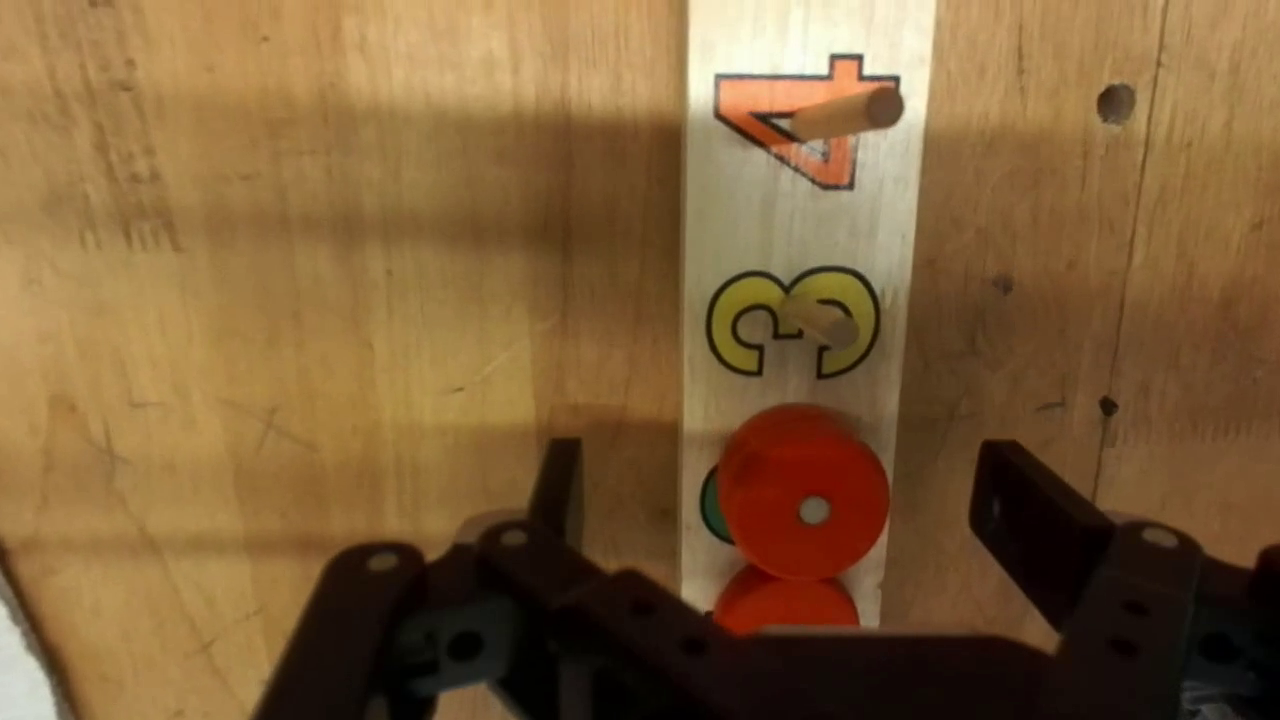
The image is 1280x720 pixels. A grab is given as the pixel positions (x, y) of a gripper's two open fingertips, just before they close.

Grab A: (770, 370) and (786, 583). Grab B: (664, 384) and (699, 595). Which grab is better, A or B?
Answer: A

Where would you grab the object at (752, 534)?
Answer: [[688, 544], [896, 410]]

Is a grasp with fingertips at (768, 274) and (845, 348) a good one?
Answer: No

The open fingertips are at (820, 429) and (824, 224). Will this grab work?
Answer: No

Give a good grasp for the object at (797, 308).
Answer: [[705, 332], [938, 309]]

